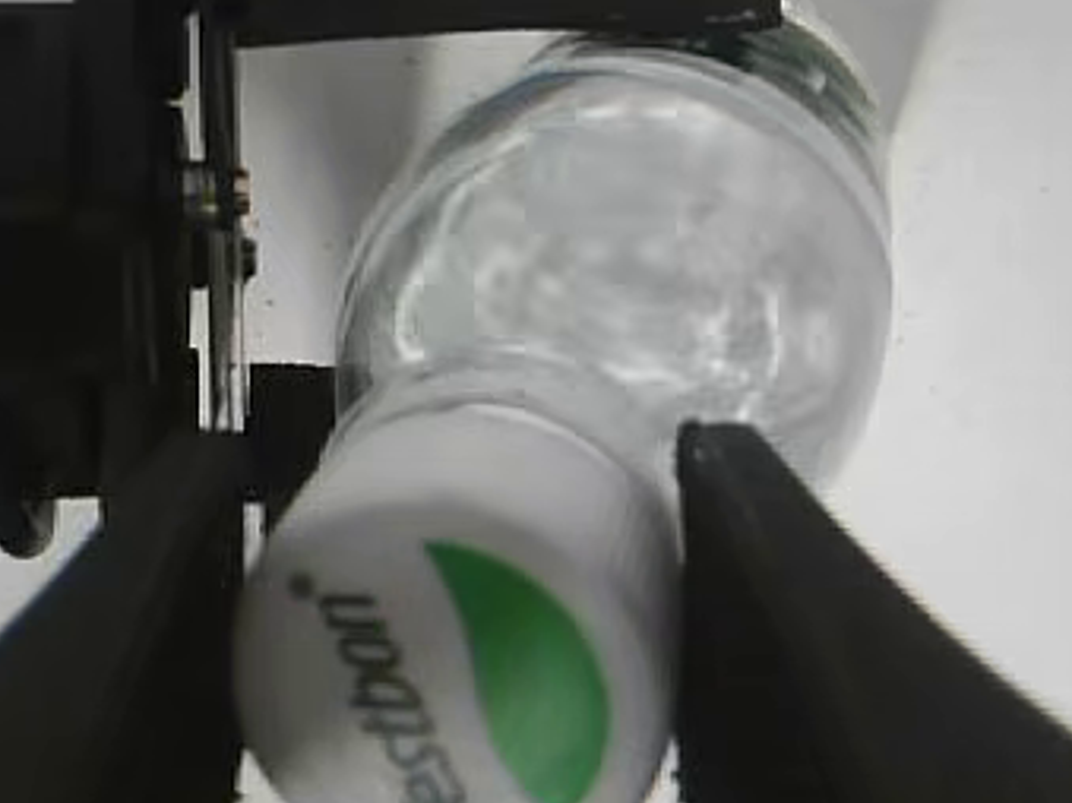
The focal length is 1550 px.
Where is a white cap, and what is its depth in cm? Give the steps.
Pixel: (456, 633)
Opposite edges: (238, 646), (675, 646)
Apparent span = 675 - 238 = 437 px
True span ≈ 3.0 cm
Distance from the camera = focal length × true span / apparent span = 1550 × 3.0 / 437 = 10.6 cm
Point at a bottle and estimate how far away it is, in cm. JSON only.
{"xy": [640, 251], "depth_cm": 16.4}
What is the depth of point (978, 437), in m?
0.272
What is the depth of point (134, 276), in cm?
17.9
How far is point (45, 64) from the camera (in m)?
0.184
